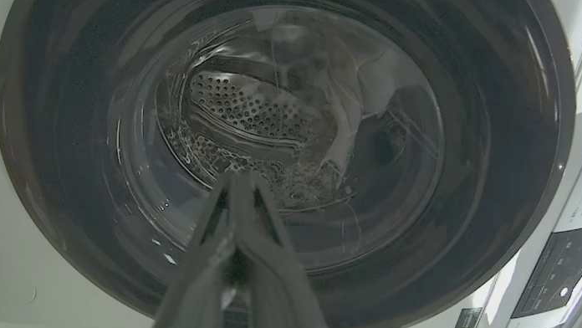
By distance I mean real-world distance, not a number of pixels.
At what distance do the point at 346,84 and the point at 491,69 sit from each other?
12.0 cm

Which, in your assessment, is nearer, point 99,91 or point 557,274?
point 99,91

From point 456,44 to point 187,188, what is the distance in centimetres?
29.9

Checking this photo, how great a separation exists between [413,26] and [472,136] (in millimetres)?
116

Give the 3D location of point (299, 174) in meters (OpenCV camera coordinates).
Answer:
(0.009, 0.011, 0.460)

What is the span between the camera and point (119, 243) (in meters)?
0.426

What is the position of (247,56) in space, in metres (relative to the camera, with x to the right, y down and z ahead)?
(-0.041, -0.102, 0.383)

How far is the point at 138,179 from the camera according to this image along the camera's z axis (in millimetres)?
424

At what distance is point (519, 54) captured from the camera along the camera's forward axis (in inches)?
13.00

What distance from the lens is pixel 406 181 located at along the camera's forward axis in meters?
0.436

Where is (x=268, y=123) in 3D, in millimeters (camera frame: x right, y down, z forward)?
(-24, -44, 435)

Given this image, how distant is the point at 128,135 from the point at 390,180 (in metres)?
0.277

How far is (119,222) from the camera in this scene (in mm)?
422

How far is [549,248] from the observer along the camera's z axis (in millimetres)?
517

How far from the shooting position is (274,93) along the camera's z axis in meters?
0.417

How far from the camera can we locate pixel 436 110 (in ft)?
1.267

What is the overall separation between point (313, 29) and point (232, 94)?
0.101 metres

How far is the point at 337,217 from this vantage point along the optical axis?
0.483 m

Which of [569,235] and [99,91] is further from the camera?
[569,235]

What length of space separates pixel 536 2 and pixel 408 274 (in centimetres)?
29.3
